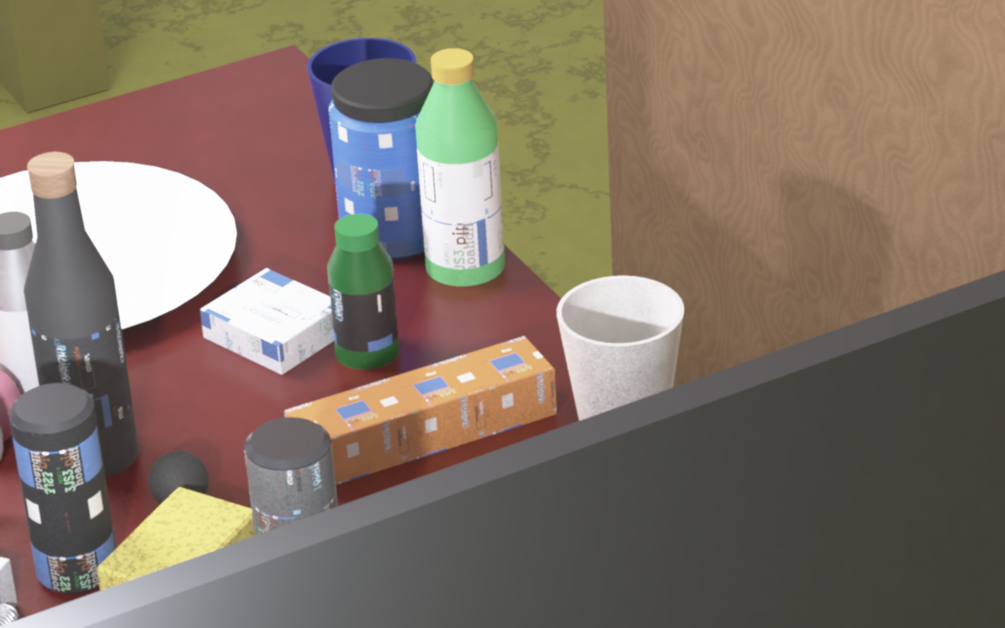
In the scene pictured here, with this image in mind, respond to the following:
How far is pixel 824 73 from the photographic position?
2.37m

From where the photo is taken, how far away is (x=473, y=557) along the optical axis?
4.621ft

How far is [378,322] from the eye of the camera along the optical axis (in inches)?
82.73

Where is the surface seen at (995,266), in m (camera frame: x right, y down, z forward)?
(0.366, -0.035, 2.224)

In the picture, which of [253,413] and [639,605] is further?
[253,413]

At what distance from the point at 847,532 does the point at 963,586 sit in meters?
0.10

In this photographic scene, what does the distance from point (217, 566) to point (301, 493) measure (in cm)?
46.9

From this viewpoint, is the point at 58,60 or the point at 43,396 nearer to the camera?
the point at 43,396

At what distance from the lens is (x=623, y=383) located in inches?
78.18

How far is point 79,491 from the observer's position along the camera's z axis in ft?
6.16

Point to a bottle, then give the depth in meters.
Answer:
(362, 295), 2.085 meters

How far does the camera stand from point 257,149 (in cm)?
238.7

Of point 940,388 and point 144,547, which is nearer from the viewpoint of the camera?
point 940,388

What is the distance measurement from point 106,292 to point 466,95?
324mm

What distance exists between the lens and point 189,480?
1.97 meters

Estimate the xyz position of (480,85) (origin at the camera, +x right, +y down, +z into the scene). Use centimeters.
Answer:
(-2.8, -28.6, 374.6)

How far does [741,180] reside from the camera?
8.360 feet

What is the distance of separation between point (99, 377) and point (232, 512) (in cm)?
14.3
